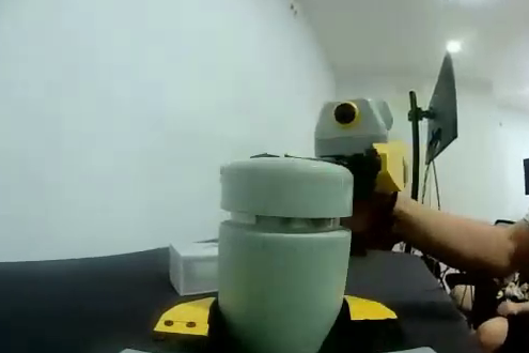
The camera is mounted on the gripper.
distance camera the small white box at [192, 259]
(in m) About 0.303 m.
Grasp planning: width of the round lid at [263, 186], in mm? About 20 mm.
